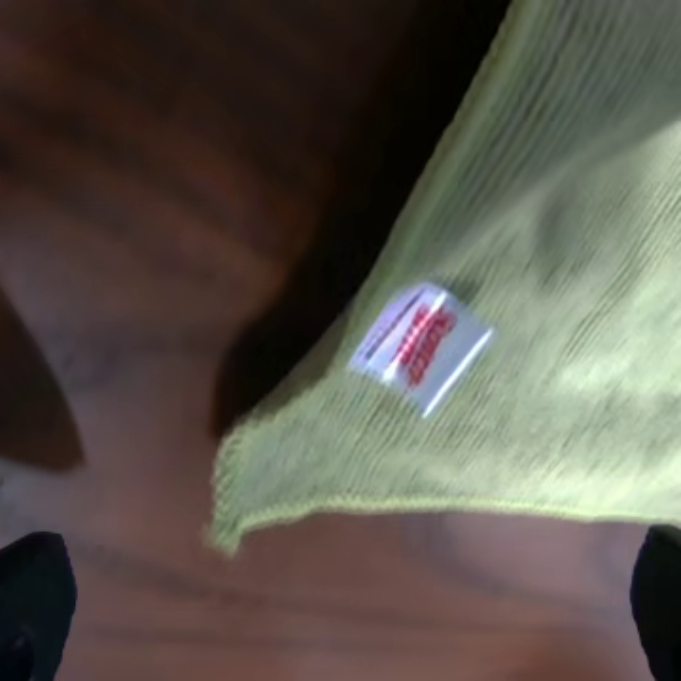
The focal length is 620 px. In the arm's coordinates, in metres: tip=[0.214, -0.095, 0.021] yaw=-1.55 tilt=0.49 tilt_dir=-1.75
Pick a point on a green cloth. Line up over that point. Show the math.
Green cloth: at (670, 214)
Spot straight below the gripper: (278, 466)
Error right in the image ≈ 0.102 m
Error up in the image ≈ 0.030 m
Image right, in the arm's axes = (cos(yaw), sin(yaw)) = (cos(-1.55), sin(-1.55)) = (0.021, -1.000)
Image up, in the arm's axes = (-sin(yaw), cos(yaw)) = (1.000, 0.021)
Move = error right × image right + error up × image up = 0.102 × (0.021, -1.000) + 0.030 × (1.000, 0.021) = (0.032, -0.101) m
New position = tip + move = (0.214, -0.095) + (0.032, -0.101) = (0.246, -0.196) m
Distance to move = √(0.032² + (-0.101)²) = 0.106 m
Lined up before moving (within 0.02 m)? 0.106 ≥ 0.02, so no
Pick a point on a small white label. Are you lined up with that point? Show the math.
Small white label: at (426, 339)
Spot straight below the gripper: (278, 466)
Error right in the image ≈ 0.032 m
Error up in the image ≈ 0.017 m
Image right, in the arm's axes = (cos(yaw), sin(yaw)) = (cos(-1.55), sin(-1.55)) = (0.021, -1.000)
Image up, in the arm's axes = (-sin(yaw), cos(yaw)) = (1.000, 0.021)
Move = error right × image right + error up × image up = 0.032 × (0.021, -1.000) + 0.017 × (1.000, 0.021) = (0.018, -0.032) m
New position = tip + move = (0.214, -0.095) + (0.018, -0.032) = (0.232, -0.127) m
Distance to move = √(0.018² + (-0.032)²) = 0.037 m
Lined up (within 0.02 m)? 0.037 ≥ 0.02, so no
